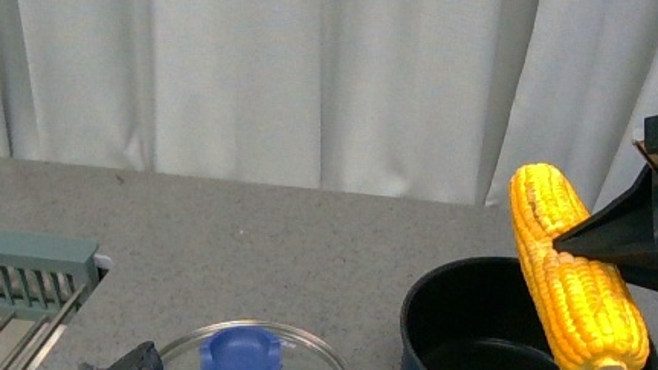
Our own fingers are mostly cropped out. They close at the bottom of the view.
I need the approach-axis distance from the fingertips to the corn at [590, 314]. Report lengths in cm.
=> 17.3 cm
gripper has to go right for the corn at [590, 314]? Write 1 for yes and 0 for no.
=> 1
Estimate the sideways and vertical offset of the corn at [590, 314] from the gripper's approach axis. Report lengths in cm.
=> 10.9 cm right, 11.4 cm down
